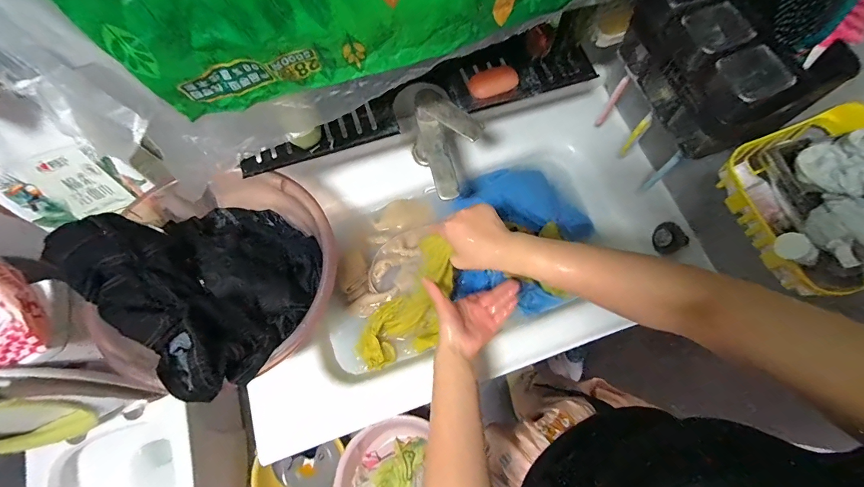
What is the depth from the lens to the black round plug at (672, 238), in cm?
65.8
